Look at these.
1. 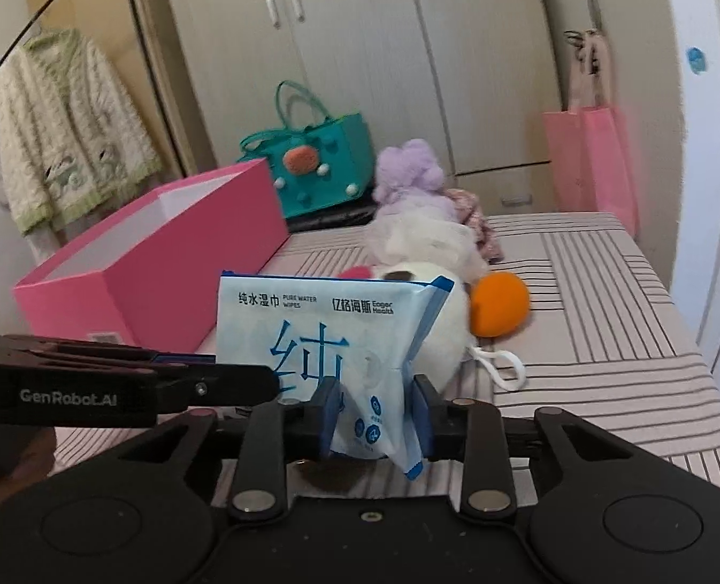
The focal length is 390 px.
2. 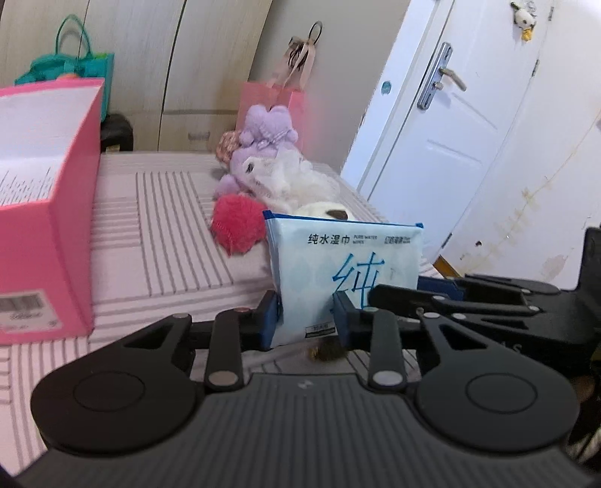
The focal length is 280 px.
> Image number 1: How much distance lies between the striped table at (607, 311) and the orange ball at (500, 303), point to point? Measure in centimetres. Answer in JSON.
{"estimate_cm": 9.2}
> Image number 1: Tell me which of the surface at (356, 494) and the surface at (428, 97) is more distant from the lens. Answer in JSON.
{"estimate": "surface at (428, 97)"}
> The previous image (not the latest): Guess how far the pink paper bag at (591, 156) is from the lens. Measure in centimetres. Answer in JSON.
{"estimate_cm": 61.1}
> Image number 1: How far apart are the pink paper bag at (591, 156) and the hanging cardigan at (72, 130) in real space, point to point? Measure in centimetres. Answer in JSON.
{"estimate_cm": 139.5}
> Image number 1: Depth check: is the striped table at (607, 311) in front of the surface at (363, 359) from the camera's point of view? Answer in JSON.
{"estimate": false}
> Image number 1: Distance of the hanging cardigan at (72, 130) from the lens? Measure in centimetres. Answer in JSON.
{"estimate_cm": 93.9}
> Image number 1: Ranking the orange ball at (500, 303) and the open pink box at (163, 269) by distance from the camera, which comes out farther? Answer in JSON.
{"estimate": "open pink box"}
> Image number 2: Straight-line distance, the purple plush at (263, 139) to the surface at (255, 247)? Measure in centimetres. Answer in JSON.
{"estimate_cm": 11.6}
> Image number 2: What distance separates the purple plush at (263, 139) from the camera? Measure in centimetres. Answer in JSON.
{"estimate_cm": 28.9}
